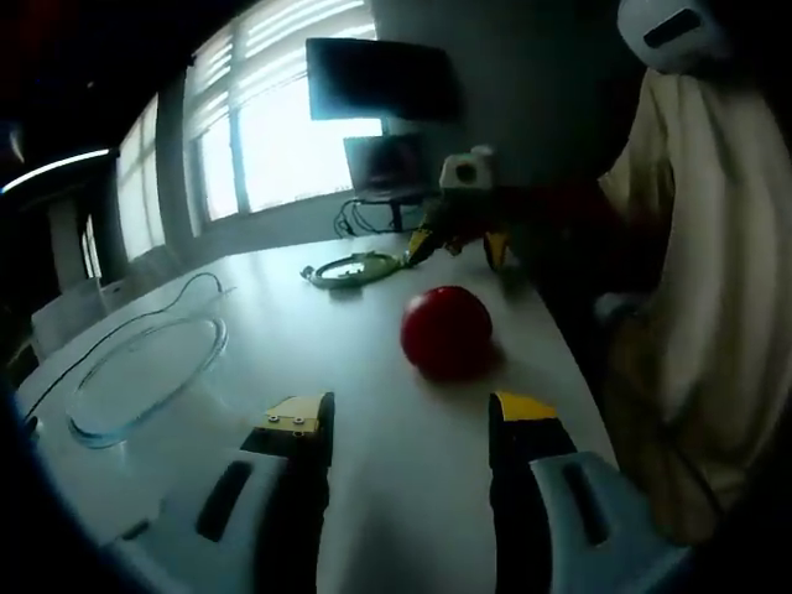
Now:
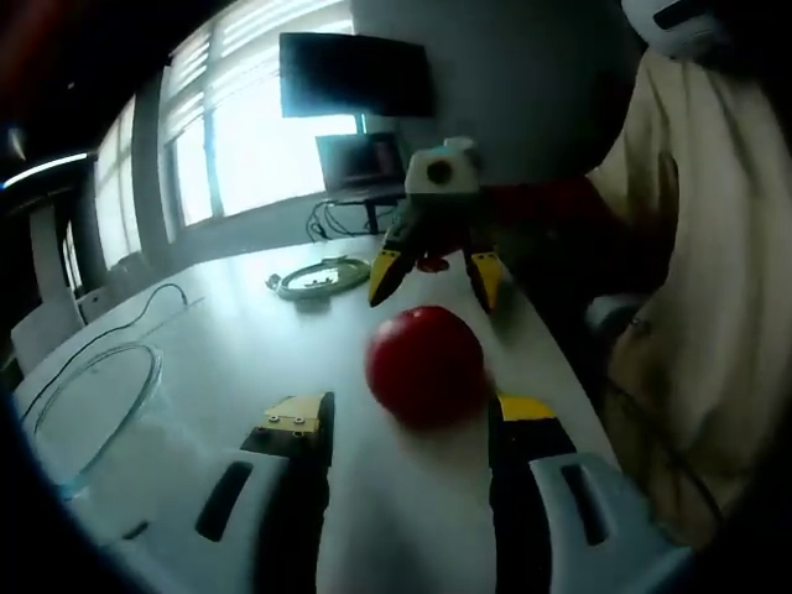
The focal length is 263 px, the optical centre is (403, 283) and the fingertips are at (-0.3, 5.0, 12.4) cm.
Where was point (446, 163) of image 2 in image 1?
[470, 165]
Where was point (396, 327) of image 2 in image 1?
[423, 301]
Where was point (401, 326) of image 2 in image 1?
[427, 300]
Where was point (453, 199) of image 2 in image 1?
[475, 194]
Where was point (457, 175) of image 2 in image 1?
[479, 175]
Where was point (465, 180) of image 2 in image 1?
[485, 179]
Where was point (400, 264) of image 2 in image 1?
[431, 240]
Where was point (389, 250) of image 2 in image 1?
[424, 229]
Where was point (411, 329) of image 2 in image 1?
[436, 303]
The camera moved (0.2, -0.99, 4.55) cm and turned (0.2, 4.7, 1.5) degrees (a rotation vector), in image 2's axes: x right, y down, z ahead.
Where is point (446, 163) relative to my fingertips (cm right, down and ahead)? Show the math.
Match in image 1: (470, 165)
Lens distortion: small
Corrected for the turn = (470, 165) rotated by (-0.2, -4.7, -1.5) degrees = (444, 167)
Parallax in y = 167 − 163 = 4 px, too small to triangulate
Estimated depth ≈ 23.2 cm
Right of the camera ≈ 4.1 cm
Down from the camera ≈ -11.5 cm
From the fingertips = (right, down, depth) − fingertips = (4.1, -11.5, 23.2) − (-0.3, 5.0, 12.4) = (4.4, -16.5, 10.8) cm
Would the fingertips close on that exact spot? no
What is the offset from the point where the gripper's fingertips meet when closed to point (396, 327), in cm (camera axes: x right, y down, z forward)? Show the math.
Match in image 1: (423, 301)
Lens distortion: small
Corrected for the turn = (423, 301) rotated by (-0.2, -4.7, -1.5) degrees = (402, 302)
Parallax in y = 302 − 327 = -25 px
Pixels from centre = 302 − 283 = 19 px
Depth = (focal length × move down − pixels from centre × move ahead) ÷ parallax = (263 × (-0.99) − 19 × 4.55) ÷ (-25) = (-260.37 − 86.45) ÷ (-25) = -346.82 ÷ (-25) = 13.9 cm
Right of the camera = (x − centre x) × depth ÷ focal length = (396 − 403) × 13.9 ÷ 263 = -0.4 cm
Down from the camera = (y − centre y) × depth ÷ focal length = (327 − 283) × 13.9 ÷ 263 = 2.3 cm
From the fingertips = (right, down, depth) − fingertips = (-0.4, 2.3, 13.9) − (-0.3, 5.0, 12.4) = (-0.1, -2.7, 1.5) cm
Would the fingertips close on that exact spot? no
